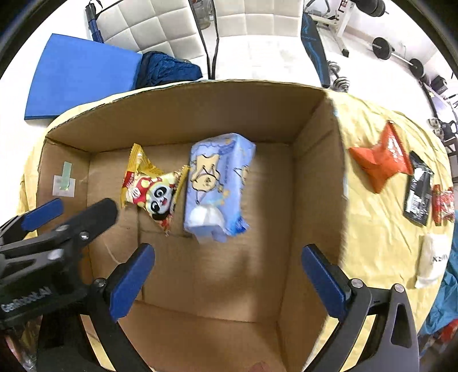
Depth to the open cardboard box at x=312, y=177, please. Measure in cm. 14.0
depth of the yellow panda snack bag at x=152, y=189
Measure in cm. 16.6
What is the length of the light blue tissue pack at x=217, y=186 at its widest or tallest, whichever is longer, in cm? 10.0
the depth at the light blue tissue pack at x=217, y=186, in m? 0.157
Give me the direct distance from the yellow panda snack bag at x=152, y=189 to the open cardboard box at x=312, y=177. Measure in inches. 6.0
